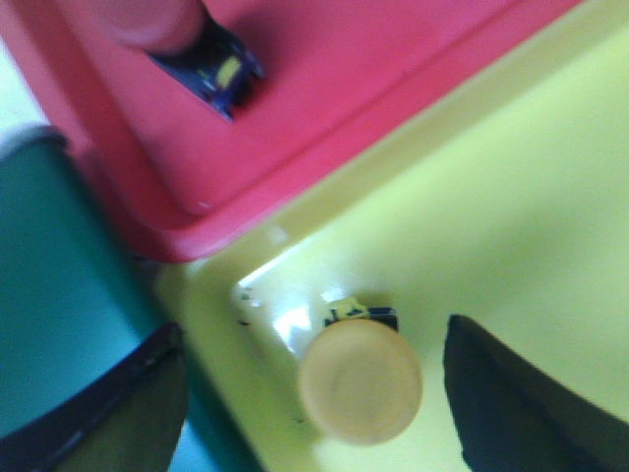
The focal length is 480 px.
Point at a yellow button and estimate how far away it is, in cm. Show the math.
Position in the image: (359, 383)
Endpoints: (298, 382), (422, 382)
Size in pixels = 422 - 298 = 124 px
True size ≈ 3.9 cm
Depth = focal length × true size / size in pixels = 480 × 3.9 / 124 = 15.1 cm
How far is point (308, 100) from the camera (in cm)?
23.6
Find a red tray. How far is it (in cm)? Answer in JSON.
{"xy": [184, 177], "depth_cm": 24.2}
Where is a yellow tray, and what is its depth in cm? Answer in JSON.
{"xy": [486, 211], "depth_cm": 21.9}
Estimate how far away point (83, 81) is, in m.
0.24
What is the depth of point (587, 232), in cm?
21.2
